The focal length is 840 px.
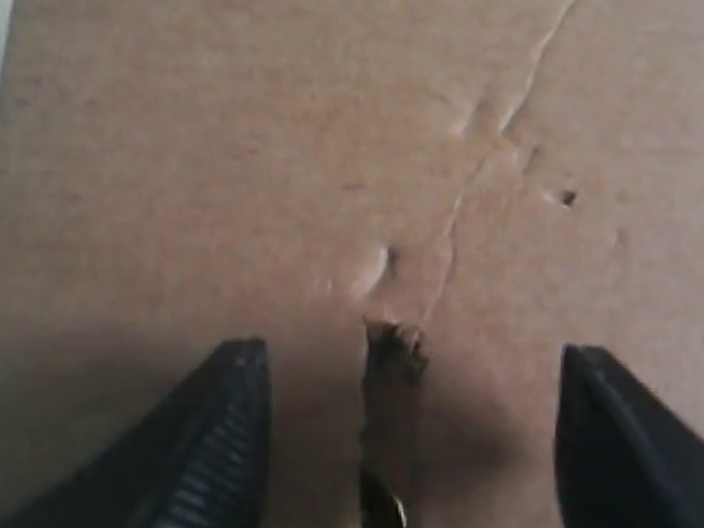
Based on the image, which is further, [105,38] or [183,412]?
[105,38]

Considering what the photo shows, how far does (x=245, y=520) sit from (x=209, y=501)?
0.72 inches

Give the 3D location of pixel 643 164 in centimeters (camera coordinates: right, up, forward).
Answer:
(5.2, 1.7, 14.5)

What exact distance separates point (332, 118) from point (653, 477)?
82 mm

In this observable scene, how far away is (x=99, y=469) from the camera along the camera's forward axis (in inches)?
3.36

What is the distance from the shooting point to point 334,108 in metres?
0.143

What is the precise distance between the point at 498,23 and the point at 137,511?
106 millimetres

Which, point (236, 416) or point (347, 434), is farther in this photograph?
point (347, 434)

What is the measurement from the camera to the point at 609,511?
9.7cm

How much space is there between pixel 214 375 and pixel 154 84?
0.194 feet

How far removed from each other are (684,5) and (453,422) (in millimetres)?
88

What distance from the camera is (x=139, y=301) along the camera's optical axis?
0.135m

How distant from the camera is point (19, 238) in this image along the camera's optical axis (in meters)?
0.136

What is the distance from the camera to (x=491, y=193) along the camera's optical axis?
14.2 centimetres

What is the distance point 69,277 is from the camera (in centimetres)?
13.5

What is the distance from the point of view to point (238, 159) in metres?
0.140

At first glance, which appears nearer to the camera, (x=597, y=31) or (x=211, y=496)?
(x=211, y=496)

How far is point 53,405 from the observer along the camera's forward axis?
0.132m

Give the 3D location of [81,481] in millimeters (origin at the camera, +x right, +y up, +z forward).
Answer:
(-25, -20, 83)

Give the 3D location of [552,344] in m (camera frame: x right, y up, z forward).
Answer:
(0.033, -0.013, 0.138)
